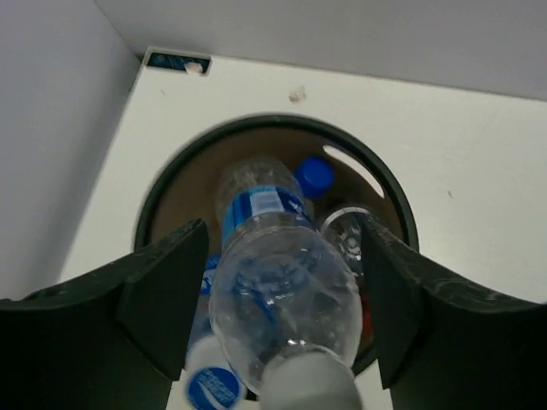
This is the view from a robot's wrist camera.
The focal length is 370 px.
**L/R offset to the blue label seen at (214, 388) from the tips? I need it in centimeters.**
Something like 3.9cm left.

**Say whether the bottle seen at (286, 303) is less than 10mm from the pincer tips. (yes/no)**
no

